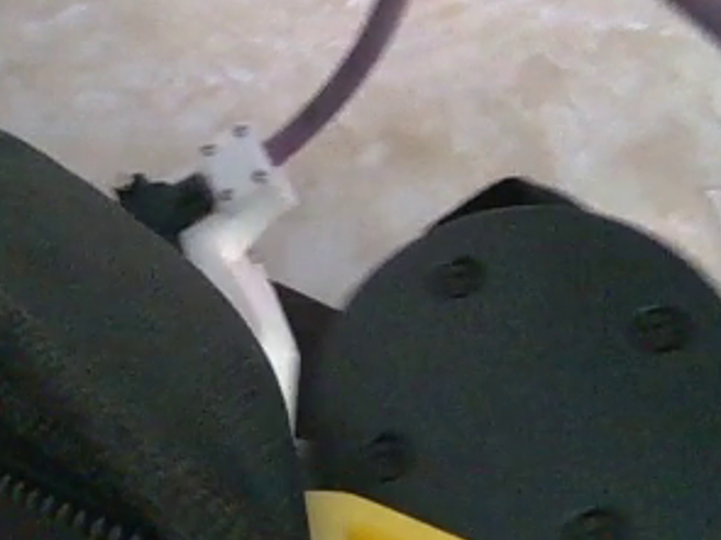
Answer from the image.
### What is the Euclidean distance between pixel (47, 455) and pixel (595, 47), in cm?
About 49.6 cm.

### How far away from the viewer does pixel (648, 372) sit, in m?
0.120 m, roughly.

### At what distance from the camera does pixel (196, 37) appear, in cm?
Somewhere near 48.6 cm.

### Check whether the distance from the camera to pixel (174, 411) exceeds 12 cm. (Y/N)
N

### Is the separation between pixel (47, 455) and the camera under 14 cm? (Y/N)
Y

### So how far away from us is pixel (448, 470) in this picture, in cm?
Approximately 12.1 cm.

